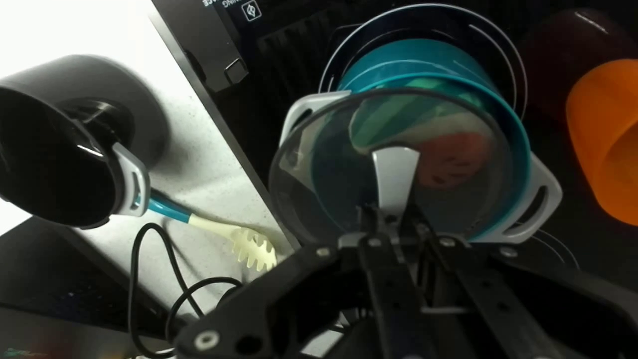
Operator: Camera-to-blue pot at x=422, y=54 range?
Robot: 19.3 cm
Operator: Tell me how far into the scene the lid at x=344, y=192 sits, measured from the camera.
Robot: 16.7 cm
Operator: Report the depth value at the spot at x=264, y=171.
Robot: 31.7 cm
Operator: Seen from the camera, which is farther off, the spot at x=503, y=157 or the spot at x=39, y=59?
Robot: the spot at x=39, y=59
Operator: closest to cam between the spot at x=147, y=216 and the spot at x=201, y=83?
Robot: the spot at x=201, y=83
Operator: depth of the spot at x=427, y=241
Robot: 12.8 cm
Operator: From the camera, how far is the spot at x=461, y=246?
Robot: 12.4 cm
